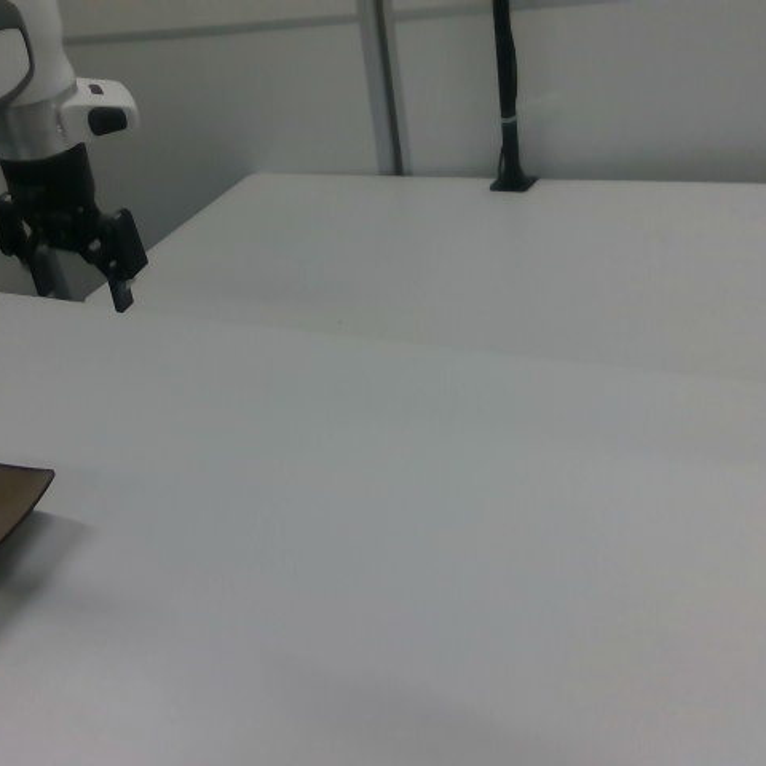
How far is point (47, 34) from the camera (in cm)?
77.0
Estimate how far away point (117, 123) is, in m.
0.83
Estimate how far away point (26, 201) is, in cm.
84.9
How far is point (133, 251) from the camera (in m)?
0.90
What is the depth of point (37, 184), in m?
0.84
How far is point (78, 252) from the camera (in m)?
0.89
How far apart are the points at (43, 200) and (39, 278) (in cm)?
12.6
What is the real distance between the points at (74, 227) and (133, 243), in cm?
5.5
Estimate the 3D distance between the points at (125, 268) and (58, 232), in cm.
6.9
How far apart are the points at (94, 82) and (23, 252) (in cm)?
18.2
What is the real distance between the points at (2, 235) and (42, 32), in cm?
22.8
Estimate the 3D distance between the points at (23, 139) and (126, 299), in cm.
18.2
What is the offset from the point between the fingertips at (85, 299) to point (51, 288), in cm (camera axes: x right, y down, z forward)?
-3.8, -1.3, 1.8
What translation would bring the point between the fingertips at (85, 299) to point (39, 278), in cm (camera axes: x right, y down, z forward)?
-4.5, -2.0, -0.3
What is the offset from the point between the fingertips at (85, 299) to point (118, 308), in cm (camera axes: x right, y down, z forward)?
3.9, 1.2, -2.8
